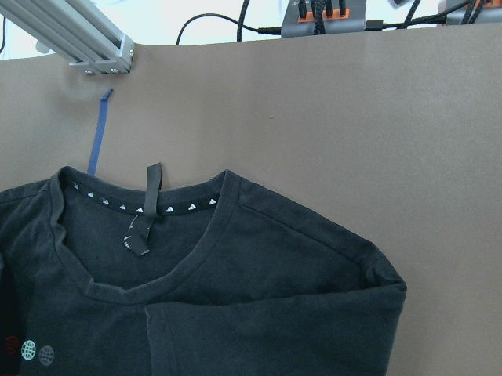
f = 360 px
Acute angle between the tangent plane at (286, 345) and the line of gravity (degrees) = 88
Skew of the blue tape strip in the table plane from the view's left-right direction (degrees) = 80
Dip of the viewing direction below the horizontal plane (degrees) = 69
